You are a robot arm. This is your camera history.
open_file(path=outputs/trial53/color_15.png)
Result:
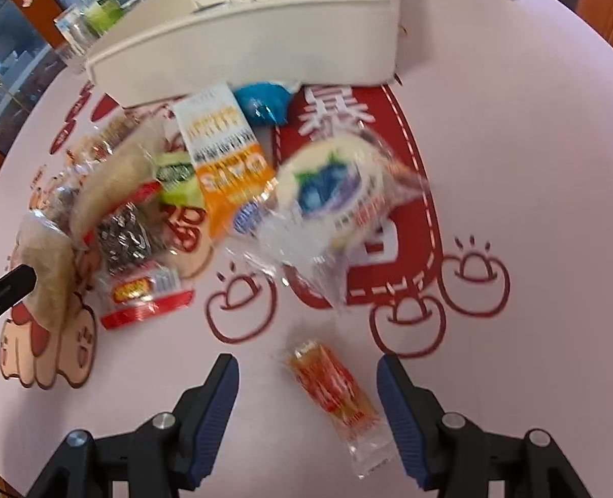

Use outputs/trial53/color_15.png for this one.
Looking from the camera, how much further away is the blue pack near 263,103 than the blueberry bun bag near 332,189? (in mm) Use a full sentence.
The blue pack near 263,103 sits deeper in the scene than the blueberry bun bag near 332,189, by 65 millimeters.
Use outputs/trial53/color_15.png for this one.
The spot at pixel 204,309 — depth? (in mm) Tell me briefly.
The spot at pixel 204,309 sits 175 millimeters from the camera.
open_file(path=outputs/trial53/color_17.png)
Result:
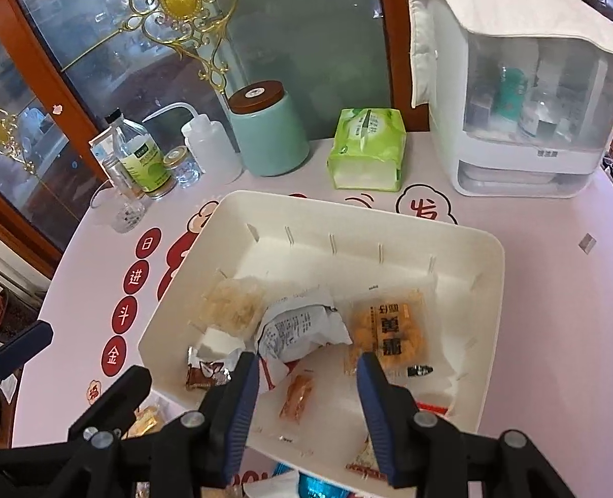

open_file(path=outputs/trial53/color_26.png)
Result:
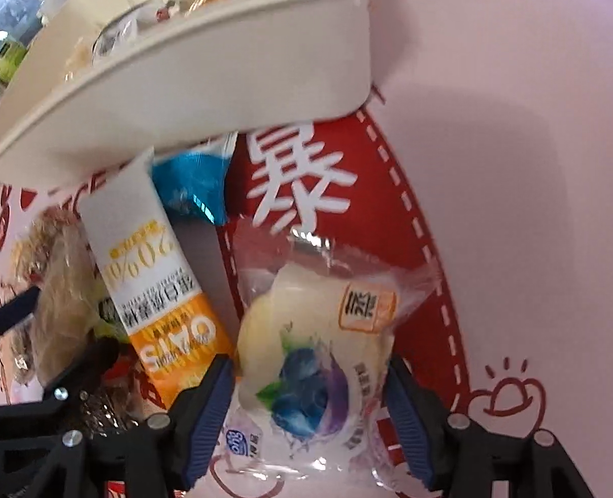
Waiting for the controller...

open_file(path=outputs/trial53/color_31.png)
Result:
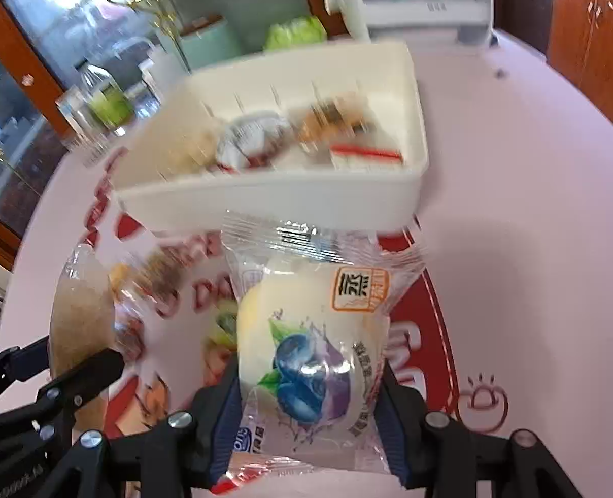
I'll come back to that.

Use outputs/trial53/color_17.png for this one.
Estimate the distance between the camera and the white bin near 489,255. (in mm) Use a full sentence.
The white bin near 489,255 is at a depth of 266 millimeters.
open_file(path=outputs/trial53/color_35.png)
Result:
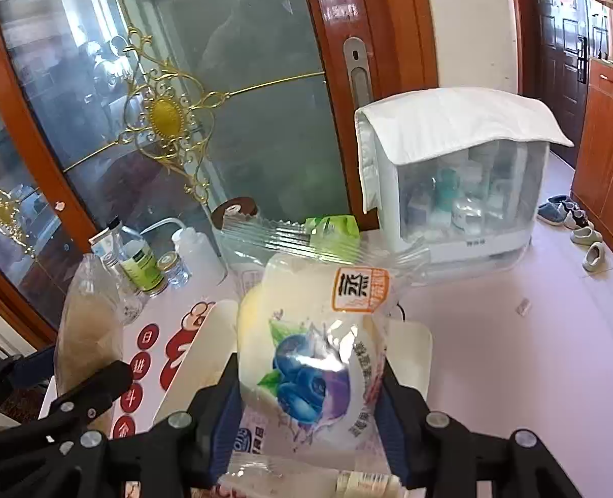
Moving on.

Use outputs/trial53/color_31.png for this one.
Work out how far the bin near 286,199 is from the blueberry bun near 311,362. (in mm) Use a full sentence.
The blueberry bun near 311,362 lies at a distance from the bin near 286,199 of about 175 millimeters.
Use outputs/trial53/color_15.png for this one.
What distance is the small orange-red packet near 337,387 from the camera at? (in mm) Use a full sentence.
The depth of the small orange-red packet near 337,387 is 125 millimeters.
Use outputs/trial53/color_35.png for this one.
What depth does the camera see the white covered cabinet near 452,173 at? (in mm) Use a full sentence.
Relative to the camera, the white covered cabinet near 452,173 sits at a depth of 382 millimeters.
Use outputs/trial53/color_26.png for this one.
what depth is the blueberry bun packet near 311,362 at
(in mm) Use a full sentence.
The blueberry bun packet near 311,362 is at a depth of 93 millimeters.
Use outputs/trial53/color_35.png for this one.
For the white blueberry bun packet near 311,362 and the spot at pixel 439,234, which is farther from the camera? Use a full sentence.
Given the white blueberry bun packet near 311,362 and the spot at pixel 439,234, the farther one from the lens is the spot at pixel 439,234.
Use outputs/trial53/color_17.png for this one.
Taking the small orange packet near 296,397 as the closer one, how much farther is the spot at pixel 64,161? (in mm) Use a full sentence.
Behind the small orange packet near 296,397, at a greater camera distance, sits the spot at pixel 64,161, by 900 millimeters.
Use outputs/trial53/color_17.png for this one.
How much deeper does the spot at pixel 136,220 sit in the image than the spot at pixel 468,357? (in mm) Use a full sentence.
The distance from the camera to the spot at pixel 136,220 exceeds that to the spot at pixel 468,357 by 272 millimeters.
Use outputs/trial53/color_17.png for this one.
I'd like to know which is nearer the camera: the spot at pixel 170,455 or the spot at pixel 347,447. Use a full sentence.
The nearer to the camera, of the spot at pixel 170,455 and the spot at pixel 347,447, is the spot at pixel 170,455.
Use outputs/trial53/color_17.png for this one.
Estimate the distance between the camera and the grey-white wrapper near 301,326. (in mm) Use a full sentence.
Looking through the camera, the grey-white wrapper near 301,326 is about 289 millimeters away.
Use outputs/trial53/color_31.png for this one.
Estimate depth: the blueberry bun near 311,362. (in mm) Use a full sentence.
The camera sees the blueberry bun near 311,362 at a depth of 87 millimeters.
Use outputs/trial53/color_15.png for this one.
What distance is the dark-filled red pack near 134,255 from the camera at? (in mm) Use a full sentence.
The distance between the lens and the dark-filled red pack near 134,255 is 184 millimeters.
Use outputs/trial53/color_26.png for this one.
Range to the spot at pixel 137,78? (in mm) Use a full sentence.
The spot at pixel 137,78 is at a depth of 102 millimeters.
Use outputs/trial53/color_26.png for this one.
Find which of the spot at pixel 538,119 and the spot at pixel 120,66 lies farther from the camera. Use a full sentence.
Checking the spot at pixel 538,119 against the spot at pixel 120,66, the farther from the camera turns out to be the spot at pixel 538,119.
